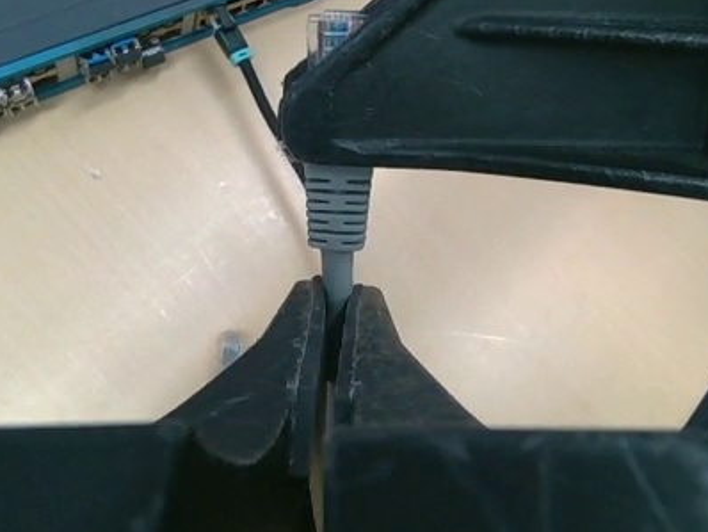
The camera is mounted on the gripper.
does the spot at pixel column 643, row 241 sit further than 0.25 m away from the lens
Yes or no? yes
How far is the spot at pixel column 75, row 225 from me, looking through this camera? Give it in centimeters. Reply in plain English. Looking through the camera, the spot at pixel column 75, row 225 is about 34.4 cm away.
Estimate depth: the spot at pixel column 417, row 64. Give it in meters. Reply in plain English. The distance from the camera to the spot at pixel column 417, row 64 is 0.119 m.
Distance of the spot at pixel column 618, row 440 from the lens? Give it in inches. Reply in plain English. The camera is separated from the spot at pixel column 618, row 440 by 1.3 in.
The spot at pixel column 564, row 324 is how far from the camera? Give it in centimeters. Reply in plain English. The camera is separated from the spot at pixel column 564, row 324 by 41.3 cm.
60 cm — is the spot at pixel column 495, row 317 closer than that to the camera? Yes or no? yes
